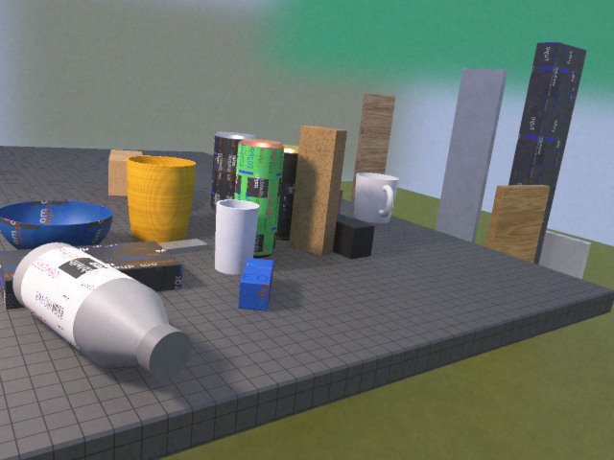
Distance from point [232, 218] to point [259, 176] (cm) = 7.4
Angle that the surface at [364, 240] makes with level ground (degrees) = 90
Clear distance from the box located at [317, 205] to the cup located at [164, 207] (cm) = 12.4
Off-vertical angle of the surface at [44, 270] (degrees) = 45
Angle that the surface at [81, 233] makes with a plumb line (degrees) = 10
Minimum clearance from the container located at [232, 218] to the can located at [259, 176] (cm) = 1.8
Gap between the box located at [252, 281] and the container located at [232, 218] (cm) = 2.1
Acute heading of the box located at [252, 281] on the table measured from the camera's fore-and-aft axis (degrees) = 2
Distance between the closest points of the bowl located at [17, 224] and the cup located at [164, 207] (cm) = 3.6
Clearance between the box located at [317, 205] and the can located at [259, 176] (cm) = 3.0
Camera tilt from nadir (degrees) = 76
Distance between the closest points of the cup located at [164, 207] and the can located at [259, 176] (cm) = 5.9
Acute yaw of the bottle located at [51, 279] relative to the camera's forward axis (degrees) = 51
